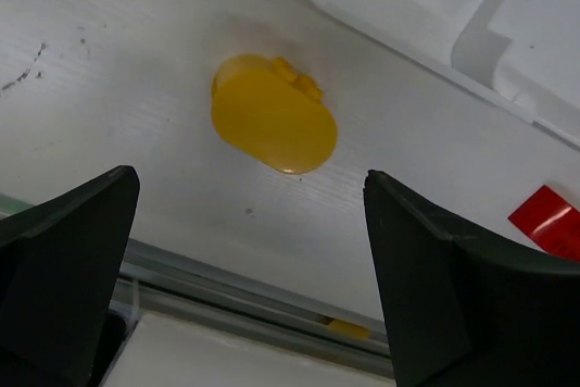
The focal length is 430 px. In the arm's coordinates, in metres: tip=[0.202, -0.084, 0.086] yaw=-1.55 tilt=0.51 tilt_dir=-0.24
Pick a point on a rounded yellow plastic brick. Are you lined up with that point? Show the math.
Rounded yellow plastic brick: at (268, 112)
Where the gripper would land: (235, 127)
Error right in the picture ≈ 0.016 m
Error up in the picture ≈ 0.007 m
Picture right, in the arm's axes = (cos(yaw), sin(yaw)) = (cos(-1.55), sin(-1.55)) = (0.021, -1.000)
Picture up, in the arm's axes = (-sin(yaw), cos(yaw)) = (1.000, 0.021)
Move = error right · picture right + error up · picture up = 0.016 · (0.021, -1.000) + 0.007 · (1.000, 0.021) = (0.007, -0.016) m
Target = tip + move = (0.202, -0.084) + (0.007, -0.016) = (0.209, -0.100) m
Length of the move = √(0.007² + (-0.016)²) = 0.017 m
Lined up (within 0.02 m)? 0.017 < 0.02, so yes
